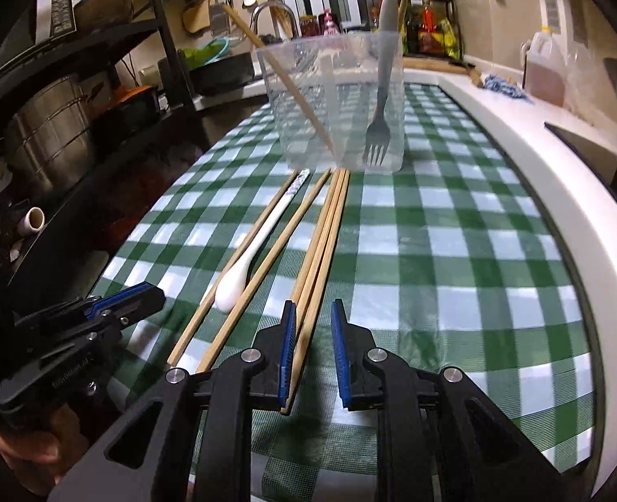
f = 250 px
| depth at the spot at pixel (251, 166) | 316 millimeters |
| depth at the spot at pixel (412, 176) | 241 millimeters |
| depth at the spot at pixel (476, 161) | 248 millimeters |
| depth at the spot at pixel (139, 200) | 665 millimeters |
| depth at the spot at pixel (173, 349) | 149 millimeters |
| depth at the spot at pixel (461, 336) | 125 millimeters |
